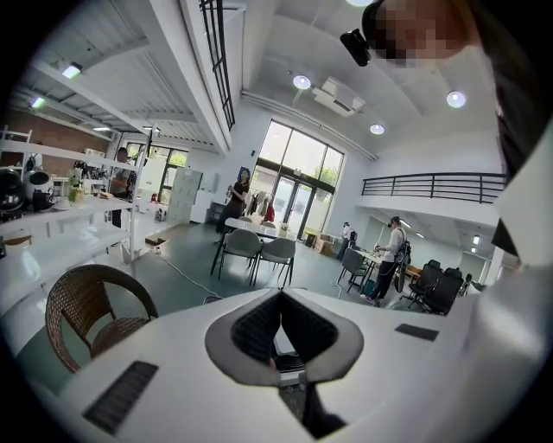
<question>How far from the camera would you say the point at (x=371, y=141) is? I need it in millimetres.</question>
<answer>It's about 4525 mm away.</answer>
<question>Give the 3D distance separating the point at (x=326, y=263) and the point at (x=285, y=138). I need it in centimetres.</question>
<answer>roughly 463.8 cm</answer>
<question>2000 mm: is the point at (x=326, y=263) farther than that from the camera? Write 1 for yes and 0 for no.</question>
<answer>1</answer>
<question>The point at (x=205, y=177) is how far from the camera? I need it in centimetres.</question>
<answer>Depth: 386.6 cm.</answer>
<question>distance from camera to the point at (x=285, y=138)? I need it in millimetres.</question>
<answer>Depth: 4513 mm.</answer>
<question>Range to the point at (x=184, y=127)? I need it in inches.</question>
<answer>108.9 in or so.</answer>
